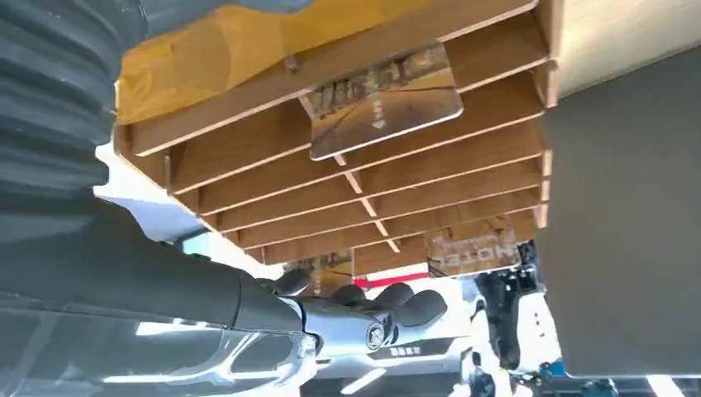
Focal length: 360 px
distance camera to the spot at 424,64 ... 12.9 centimeters
distance camera to the spot at 323,111 ... 13.8 centimeters
distance camera to the spot at 536,70 ... 15.6 centimeters
distance camera to the spot at 131,59 ... 18.5 centimeters
distance camera to the spot at 159,147 ... 17.2 centimeters
distance camera to the spot at 318,113 ... 13.8 centimeters
the spot at 479,83 z-depth ... 14.5 centimeters
the spot at 131,59 ↔ the spot at 318,113 distance ... 12.0 centimeters
